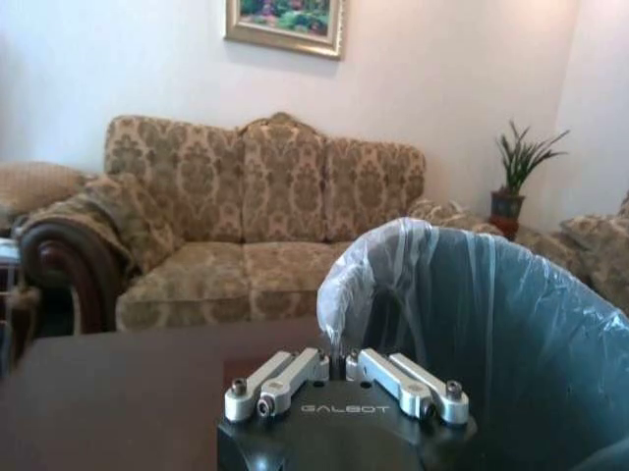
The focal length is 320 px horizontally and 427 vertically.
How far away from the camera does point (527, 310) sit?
265 millimetres

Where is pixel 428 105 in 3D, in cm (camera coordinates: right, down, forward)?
(86.0, -78.5, 252.7)

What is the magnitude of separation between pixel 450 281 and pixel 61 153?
2321mm

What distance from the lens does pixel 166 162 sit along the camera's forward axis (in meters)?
1.76

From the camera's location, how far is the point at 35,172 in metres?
1.57

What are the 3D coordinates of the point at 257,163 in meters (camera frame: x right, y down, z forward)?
(-0.380, -0.339, 1.947)

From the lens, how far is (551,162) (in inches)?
117.36

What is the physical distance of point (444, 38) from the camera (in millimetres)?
2474

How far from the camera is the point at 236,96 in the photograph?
2.11 m

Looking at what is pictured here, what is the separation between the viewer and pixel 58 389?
72.0 cm

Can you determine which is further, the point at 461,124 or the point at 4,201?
the point at 461,124

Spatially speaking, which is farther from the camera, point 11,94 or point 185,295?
point 11,94

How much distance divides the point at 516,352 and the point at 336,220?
182.2cm

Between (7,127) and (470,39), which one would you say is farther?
(470,39)

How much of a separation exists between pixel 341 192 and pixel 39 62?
1.81 meters

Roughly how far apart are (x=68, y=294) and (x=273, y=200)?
1.06m

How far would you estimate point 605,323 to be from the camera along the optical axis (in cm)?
23.6

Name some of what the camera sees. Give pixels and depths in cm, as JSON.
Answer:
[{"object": "bin", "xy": [472, 325], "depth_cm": 28.1}]
